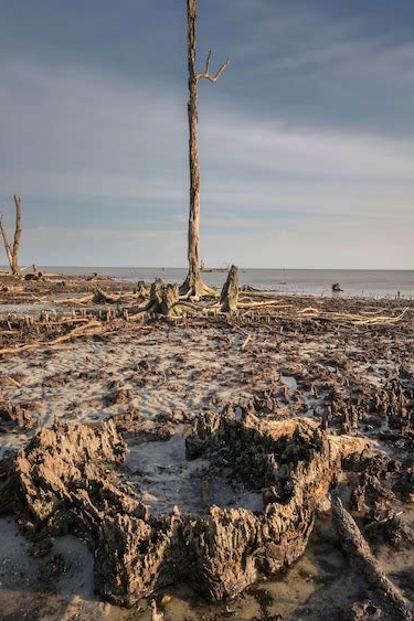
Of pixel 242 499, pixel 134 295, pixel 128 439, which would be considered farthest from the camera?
pixel 134 295

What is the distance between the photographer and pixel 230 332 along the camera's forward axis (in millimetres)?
11886

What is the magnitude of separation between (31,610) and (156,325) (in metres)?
9.97

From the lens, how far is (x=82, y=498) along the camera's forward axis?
3.25 m

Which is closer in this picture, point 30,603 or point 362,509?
point 30,603

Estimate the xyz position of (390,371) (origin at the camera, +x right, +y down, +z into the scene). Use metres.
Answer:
(3.49, 1.16, 8.42)

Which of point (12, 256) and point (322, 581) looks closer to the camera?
point (322, 581)

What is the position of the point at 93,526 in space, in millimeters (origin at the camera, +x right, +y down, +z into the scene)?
(-814, 1548, 3148)

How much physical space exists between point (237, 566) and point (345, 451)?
6.06ft

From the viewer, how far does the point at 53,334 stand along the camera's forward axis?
410 inches

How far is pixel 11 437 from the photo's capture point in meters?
4.96

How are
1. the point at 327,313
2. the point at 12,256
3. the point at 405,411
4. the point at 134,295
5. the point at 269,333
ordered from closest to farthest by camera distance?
the point at 405,411 < the point at 269,333 < the point at 327,313 < the point at 134,295 < the point at 12,256

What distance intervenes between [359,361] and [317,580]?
263 inches

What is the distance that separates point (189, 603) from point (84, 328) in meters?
8.74

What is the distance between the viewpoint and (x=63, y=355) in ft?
28.8

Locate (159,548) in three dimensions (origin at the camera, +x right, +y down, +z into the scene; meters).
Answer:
(-0.30, 1.52, 2.82)

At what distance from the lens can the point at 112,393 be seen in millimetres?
6550

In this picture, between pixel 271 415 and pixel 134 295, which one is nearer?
pixel 271 415

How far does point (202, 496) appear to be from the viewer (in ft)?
12.2

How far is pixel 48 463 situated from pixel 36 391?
10.9ft

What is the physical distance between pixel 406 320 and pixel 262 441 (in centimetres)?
1322

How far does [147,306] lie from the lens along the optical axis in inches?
557

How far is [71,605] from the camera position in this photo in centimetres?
268
